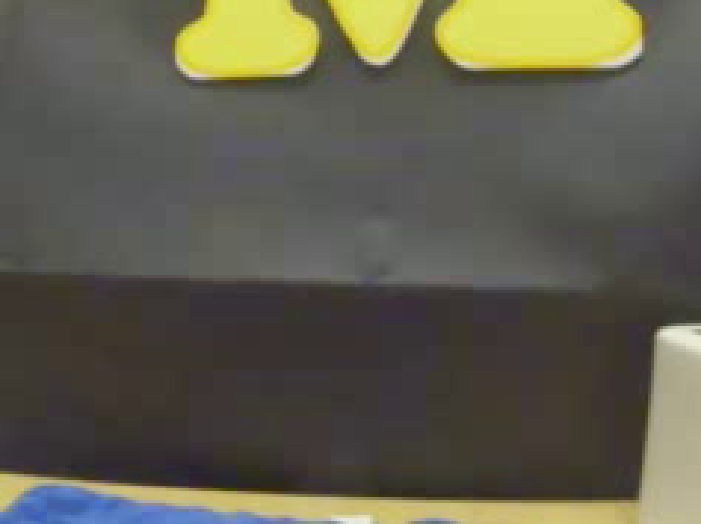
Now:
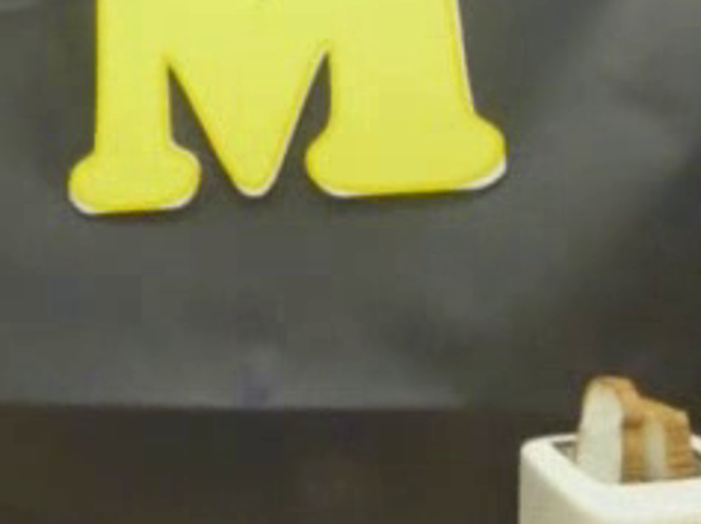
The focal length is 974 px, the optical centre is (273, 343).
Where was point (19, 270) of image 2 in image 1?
[112, 139]
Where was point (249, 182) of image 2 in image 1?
[373, 50]
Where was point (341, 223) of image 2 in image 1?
[469, 97]
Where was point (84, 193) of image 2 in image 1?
[191, 58]
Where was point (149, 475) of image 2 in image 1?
[245, 361]
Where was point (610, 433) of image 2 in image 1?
out of view
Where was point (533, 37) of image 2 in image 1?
out of view
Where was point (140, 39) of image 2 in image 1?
out of view
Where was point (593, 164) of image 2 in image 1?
out of view
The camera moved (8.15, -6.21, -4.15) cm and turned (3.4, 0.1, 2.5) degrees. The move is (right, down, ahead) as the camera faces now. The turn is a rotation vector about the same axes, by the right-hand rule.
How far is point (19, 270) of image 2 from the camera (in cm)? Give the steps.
Match in image 1: (112, 139)
Lens distortion: too large to triangulate
Estimated depth: about 79.6 cm
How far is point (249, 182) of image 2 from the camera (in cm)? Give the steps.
Match in image 1: (373, 50)
Lens distortion: too large to triangulate
Estimated depth: about 73.6 cm
